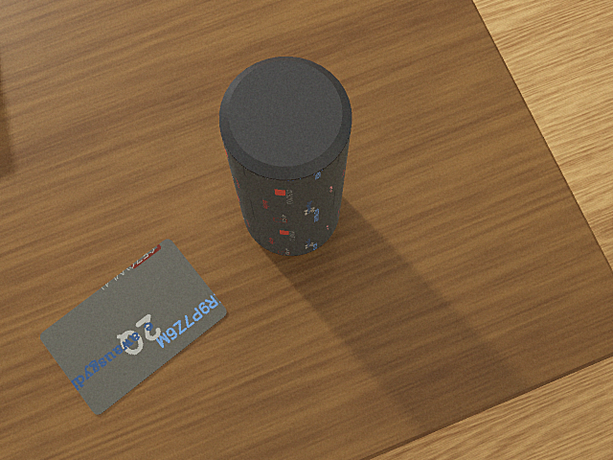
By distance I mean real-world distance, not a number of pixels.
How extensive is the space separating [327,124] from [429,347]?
0.162 metres

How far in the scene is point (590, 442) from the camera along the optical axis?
1117 millimetres

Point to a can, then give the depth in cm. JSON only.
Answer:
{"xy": [287, 151], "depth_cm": 31.5}

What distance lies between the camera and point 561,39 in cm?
128.0

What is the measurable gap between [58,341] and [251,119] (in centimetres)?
18.6

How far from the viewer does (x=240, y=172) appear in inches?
13.00

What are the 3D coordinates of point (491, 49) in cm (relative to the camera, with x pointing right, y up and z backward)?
(10.8, 10.5, -47.5)

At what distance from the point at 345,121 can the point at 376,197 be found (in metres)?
0.135

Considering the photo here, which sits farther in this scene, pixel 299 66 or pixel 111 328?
pixel 111 328

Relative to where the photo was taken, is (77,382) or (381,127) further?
(381,127)

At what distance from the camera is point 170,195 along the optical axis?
1.479 feet

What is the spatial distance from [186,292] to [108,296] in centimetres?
4.2

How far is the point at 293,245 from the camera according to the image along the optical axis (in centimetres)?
41.6

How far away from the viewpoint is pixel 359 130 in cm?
46.1

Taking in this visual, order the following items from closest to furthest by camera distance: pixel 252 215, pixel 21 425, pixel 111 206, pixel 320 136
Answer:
pixel 320 136 → pixel 252 215 → pixel 21 425 → pixel 111 206

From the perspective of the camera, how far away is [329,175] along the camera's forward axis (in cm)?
33.2

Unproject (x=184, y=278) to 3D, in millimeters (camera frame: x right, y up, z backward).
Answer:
(-66, -26, -438)

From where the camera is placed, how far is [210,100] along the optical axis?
46.6 cm
